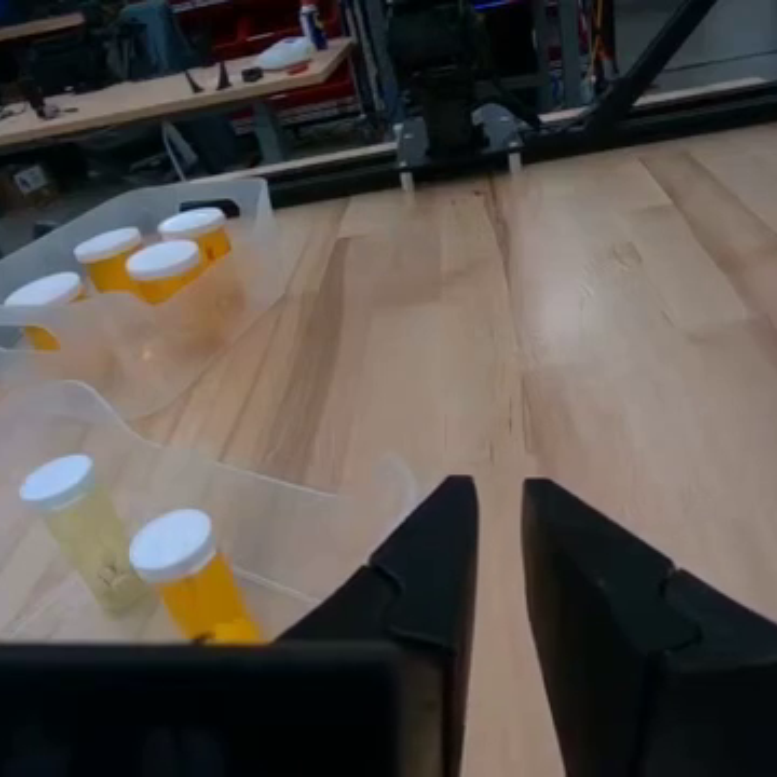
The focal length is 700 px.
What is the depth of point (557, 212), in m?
0.579
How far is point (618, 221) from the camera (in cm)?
54.0
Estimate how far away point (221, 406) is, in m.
0.409
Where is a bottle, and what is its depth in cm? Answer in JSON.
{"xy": [63, 488], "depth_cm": 25.7}
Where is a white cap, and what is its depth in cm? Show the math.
Pixel: (173, 542)
Endpoints: (132, 566), (210, 528)
Size in the image = sqrt((210 - 132)**2 + (566 - 528)**2) = 87 px
Real size ~ 2.6 cm
Distance from the camera = focal length * real size / size in the image = 700 * 2.6 / 87 = 20.9 cm
